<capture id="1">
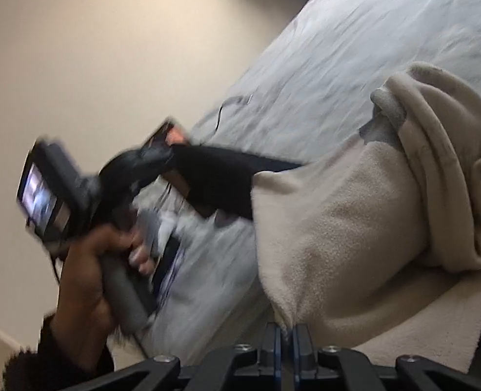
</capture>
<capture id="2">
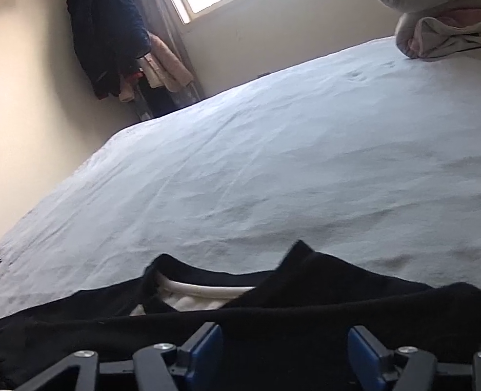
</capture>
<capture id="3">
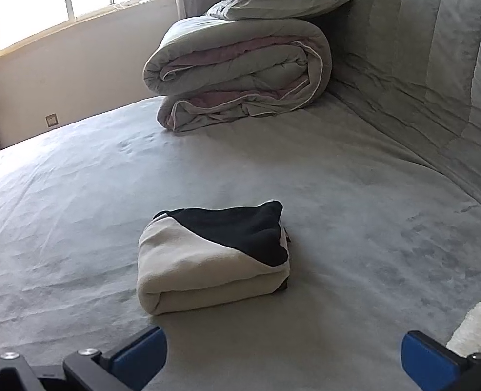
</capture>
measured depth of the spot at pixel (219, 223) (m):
0.5
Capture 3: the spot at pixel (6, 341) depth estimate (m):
0.4
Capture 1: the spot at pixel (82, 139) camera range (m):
1.7
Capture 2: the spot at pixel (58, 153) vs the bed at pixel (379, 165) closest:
bed at pixel (379, 165)
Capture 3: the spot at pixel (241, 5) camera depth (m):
0.9
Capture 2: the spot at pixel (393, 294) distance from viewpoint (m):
0.2
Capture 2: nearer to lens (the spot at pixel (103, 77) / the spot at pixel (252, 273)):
spot at pixel (252, 273)
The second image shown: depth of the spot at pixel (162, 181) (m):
0.6
